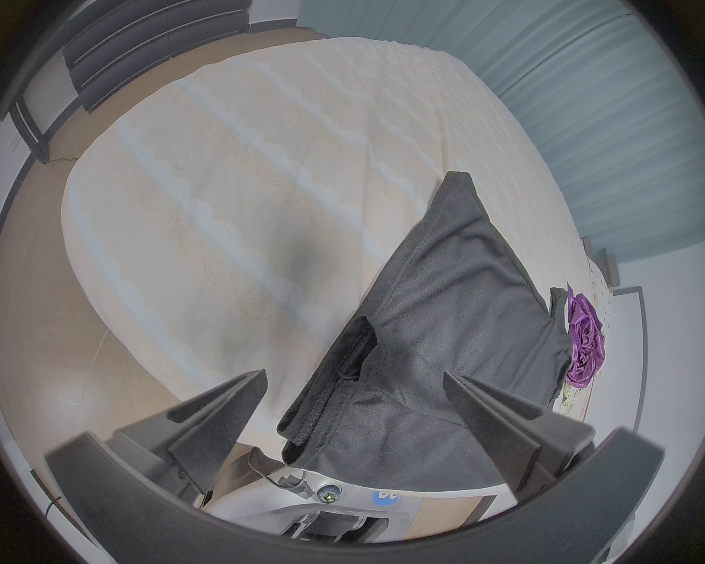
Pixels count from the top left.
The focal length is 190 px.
Prompt: What's the distance between the spot at pixel [204, 339] and the spot at pixel [293, 250], in millimetres? A rough figure will do. Answer in JSON.
Response: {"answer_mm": 84}

Prompt: What's the depth to the spot at pixel [361, 350], in millimetres? A rough figure will do. Answer in JSON.
Response: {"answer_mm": 127}

Prompt: The spot at pixel [293, 250] or the spot at pixel [449, 184]: which one is farther away from the camera? Answer in JSON.
Response: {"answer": "spot at pixel [449, 184]"}

Prompt: ok so the spot at pixel [204, 339] and the spot at pixel [249, 163], which one is further away from the camera in this shot
Answer in JSON.
Response: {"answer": "spot at pixel [249, 163]"}

Prompt: Order the spot at pixel [402, 421] and the spot at pixel [323, 125] by distance to the camera: which is closest? Answer in JSON.
Response: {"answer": "spot at pixel [402, 421]"}

Prompt: Distance of the spot at pixel [323, 125] relative to the spot at pixel [449, 184], in millimetres? A rough figure will do. Answer in JSON.
Response: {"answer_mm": 143}

Prompt: Between the spot at pixel [361, 350] and the spot at pixel [402, 421], what's the distance, in millimetres? A rough figure will do. Answer in JSON.
Response: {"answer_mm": 72}

